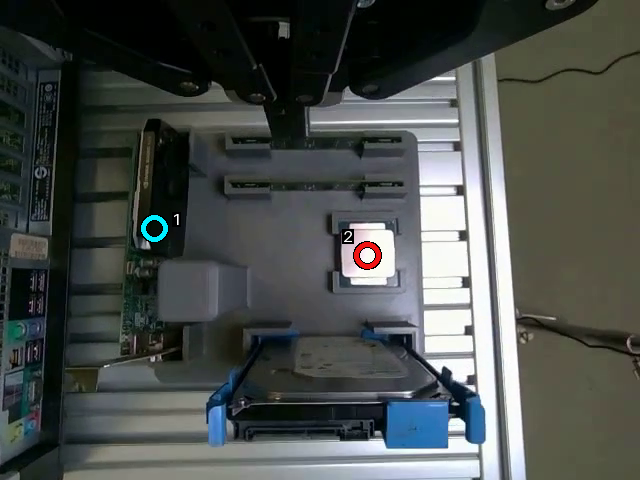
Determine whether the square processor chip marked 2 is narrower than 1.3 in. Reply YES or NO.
NO
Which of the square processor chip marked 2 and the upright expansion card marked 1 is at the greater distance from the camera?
square processor chip
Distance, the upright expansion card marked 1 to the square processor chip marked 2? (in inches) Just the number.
6.2
